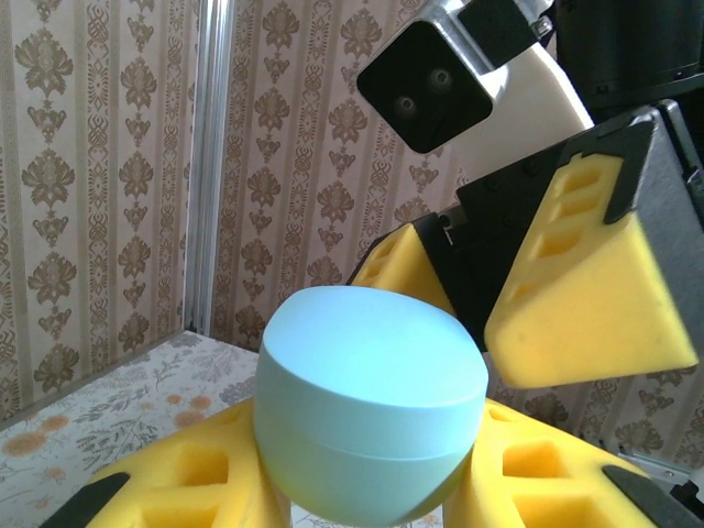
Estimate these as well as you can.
(1) Which of these two is further from the camera: the case at <369, 407>, the spot at <507, 94>?
Solution: the spot at <507, 94>
(2) What distance is the spot at <337, 117> from the camera at?
Solution: ~713 mm
(3) Of the spot at <482, 22> and the spot at <30, 439>, which is a longer way from the camera?
Solution: the spot at <30, 439>
(4) what is distance of the spot at <199, 246> to the camera
Solution: ~825 mm
(5) I'd like to know which is nearer the camera: the spot at <514, 310> or the spot at <73, 432>.
Solution: the spot at <514, 310>
(6) Tell me how far it is between the spot at <73, 432> and the case at <369, 407>.
Solution: ~618 mm
